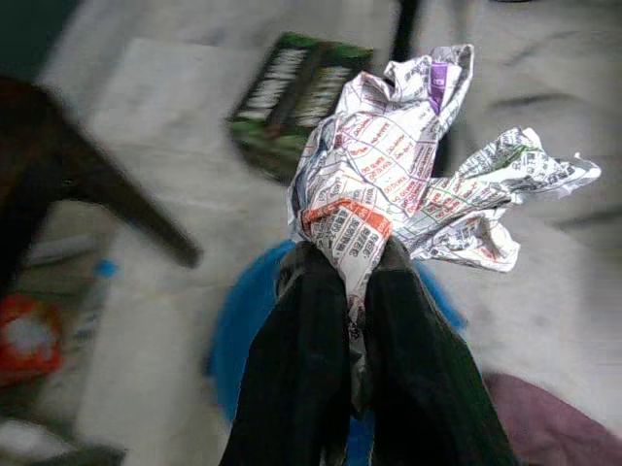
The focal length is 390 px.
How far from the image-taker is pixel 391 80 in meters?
0.12

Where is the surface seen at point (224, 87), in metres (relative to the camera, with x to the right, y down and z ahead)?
(-0.185, -0.309, 0.844)

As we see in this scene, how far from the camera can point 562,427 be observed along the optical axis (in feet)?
1.89

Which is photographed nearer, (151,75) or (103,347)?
(103,347)

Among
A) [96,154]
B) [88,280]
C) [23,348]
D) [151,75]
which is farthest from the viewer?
[151,75]

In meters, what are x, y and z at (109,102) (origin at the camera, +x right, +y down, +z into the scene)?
(-0.431, -0.279, 0.845)

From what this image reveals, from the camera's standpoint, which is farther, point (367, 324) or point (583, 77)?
point (583, 77)

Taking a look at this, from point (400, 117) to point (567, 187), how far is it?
0.147 ft

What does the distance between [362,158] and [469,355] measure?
5.4 centimetres

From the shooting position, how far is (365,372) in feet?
0.23

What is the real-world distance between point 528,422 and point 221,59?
2.870 feet

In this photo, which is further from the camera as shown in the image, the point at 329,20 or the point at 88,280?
the point at 329,20

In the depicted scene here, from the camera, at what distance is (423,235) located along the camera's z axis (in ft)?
0.35

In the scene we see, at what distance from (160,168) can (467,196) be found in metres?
0.79

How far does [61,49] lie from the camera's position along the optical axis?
2.924 ft

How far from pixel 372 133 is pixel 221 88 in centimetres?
81.7

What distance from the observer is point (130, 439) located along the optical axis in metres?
0.62

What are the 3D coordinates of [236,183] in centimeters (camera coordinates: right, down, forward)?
(-14.6, -9.5, 78.2)

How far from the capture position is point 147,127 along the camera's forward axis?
0.82 meters

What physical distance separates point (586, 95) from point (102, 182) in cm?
91.1

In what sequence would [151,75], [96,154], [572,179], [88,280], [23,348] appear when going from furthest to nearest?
[151,75] > [88,280] > [23,348] > [96,154] > [572,179]

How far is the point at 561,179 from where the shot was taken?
0.313 ft

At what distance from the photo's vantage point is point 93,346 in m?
0.68
